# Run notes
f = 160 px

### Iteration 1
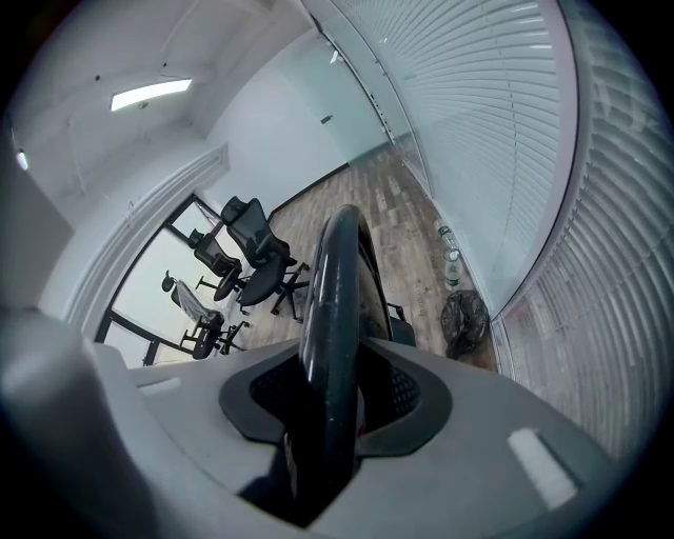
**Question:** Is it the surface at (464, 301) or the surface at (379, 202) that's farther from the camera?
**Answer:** The surface at (379, 202).

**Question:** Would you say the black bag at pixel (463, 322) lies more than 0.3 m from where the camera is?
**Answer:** Yes.

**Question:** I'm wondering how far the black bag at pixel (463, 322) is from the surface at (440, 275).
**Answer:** 0.41 m.

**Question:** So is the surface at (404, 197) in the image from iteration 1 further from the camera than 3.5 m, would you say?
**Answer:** No.

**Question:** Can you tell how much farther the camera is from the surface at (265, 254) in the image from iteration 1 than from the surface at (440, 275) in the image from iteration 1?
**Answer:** 0.57 m.


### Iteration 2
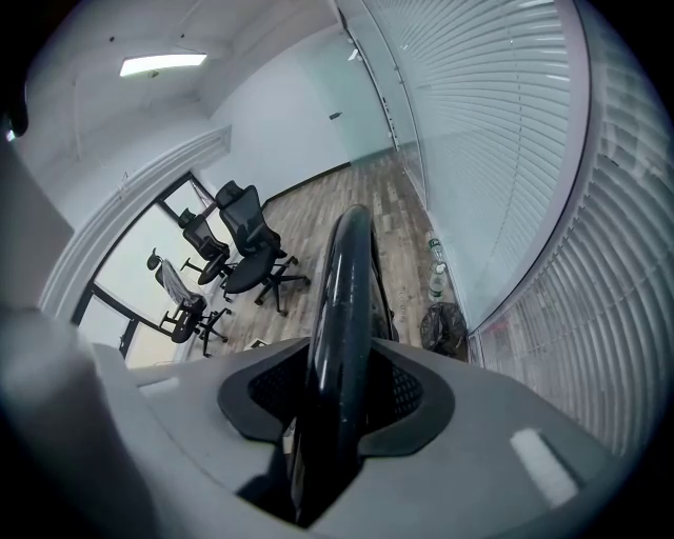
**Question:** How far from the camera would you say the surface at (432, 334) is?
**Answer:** 0.71 m.

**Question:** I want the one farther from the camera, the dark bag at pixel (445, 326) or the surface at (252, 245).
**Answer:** The surface at (252, 245).

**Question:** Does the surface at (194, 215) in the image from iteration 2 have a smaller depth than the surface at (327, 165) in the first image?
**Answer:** Yes.

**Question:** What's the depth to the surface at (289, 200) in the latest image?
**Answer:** 3.27 m.

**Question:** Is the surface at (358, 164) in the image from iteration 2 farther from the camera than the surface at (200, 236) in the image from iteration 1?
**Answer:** Yes.

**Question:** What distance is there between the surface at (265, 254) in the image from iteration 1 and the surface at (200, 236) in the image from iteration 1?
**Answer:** 1.23 m.

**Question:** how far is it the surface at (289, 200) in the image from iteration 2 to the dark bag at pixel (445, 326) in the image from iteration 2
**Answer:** 3.49 m.

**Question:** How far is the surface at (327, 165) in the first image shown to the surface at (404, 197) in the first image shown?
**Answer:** 2.24 m.

